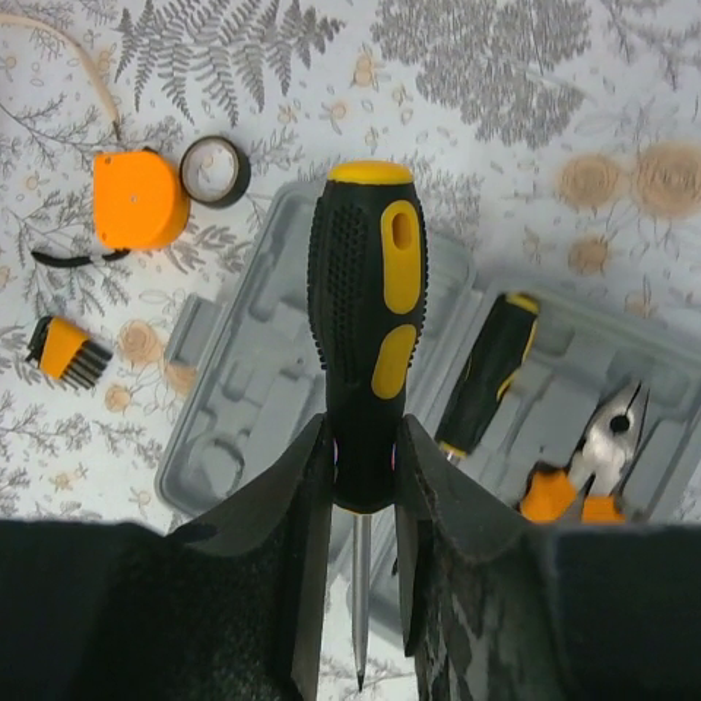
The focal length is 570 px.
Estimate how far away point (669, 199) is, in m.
0.29
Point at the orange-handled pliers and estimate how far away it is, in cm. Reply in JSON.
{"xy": [593, 478], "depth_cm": 27.4}
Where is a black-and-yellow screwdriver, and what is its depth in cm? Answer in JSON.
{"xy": [506, 335], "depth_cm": 27.8}
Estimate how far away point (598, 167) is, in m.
0.30
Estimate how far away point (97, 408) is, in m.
0.37
